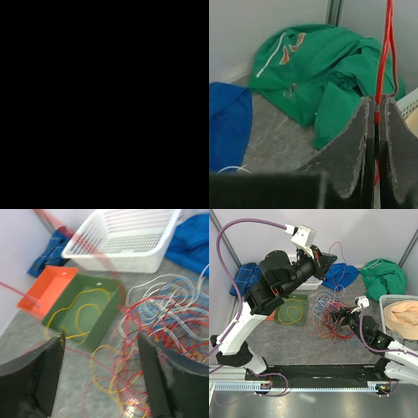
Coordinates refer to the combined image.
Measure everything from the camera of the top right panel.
Q: Compute the depth of the spot at pixel x=234, y=85 in camera coordinates. Report lengths in centimeters. Digits only.
A: 88.5
Q: Depth estimate for the spot at pixel x=408, y=2, please. Report lengths in centimeters. Digits only.
A: 82.6
Q: Which of the spot at pixel x=355, y=46 and the spot at pixel x=282, y=24 is at the front, depth-wise?
A: spot at pixel x=355, y=46
Q: Estimate the camera's range to the spot at pixel x=350, y=115. Report lengths in centimeters. Digits only.
A: 74.1
Q: Work out how far the spot at pixel x=251, y=9 is from the camera's viewpoint. Report lengths in centimeters. Digits only.
A: 83.6
Q: The spot at pixel x=282, y=24 to the spot at pixel x=350, y=115, how far in centimeters? Digits only.
A: 32.4
Q: How far are the spot at pixel x=355, y=46 and the spot at pixel x=251, y=9 from each other in centimeters? Digits only.
A: 23.8
Q: Checking: how far is the spot at pixel x=353, y=105 from my camera right now in centimeters? Digits only.
A: 74.6
